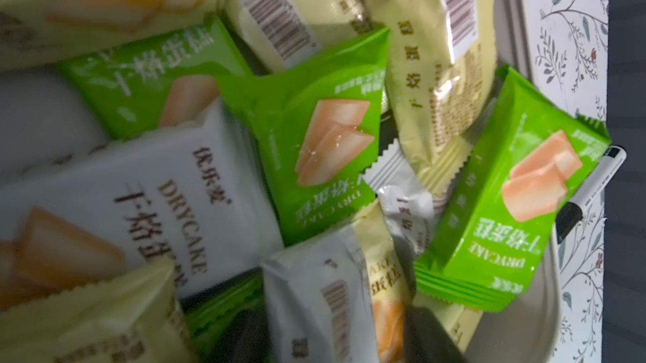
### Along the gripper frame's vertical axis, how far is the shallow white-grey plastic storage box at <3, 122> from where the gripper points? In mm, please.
Up: 51 mm

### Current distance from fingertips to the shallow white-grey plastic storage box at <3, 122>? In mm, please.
Approx. 101 mm

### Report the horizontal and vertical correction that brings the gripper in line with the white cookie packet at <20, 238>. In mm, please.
Left: 71 mm and up: 34 mm

